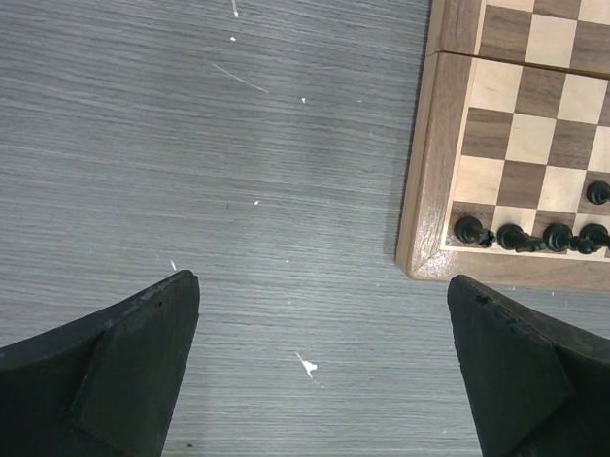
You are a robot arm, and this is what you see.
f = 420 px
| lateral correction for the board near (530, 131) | Right |
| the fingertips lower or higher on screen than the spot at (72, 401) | Higher |
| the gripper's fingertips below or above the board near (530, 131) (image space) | Below |
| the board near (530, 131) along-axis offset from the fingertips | 13.7 cm |
